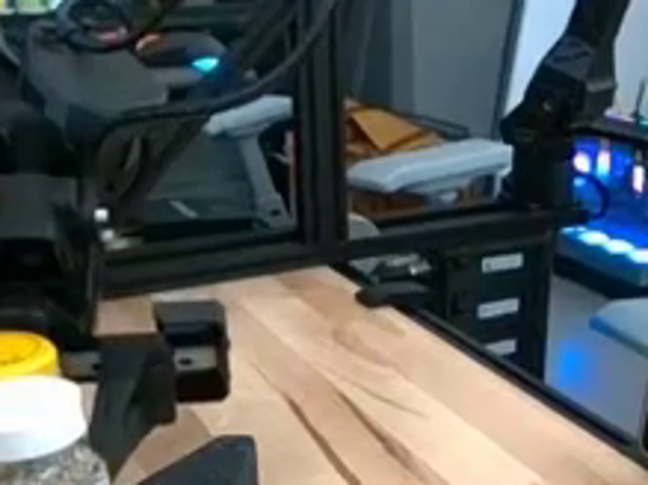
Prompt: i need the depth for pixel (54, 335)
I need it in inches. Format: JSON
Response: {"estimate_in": 16.7}

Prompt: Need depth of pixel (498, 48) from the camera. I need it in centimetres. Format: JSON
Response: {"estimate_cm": 127.2}

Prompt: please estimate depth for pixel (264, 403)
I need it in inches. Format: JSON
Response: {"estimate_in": 22.4}

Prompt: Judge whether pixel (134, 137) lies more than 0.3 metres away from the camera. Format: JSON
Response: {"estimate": true}

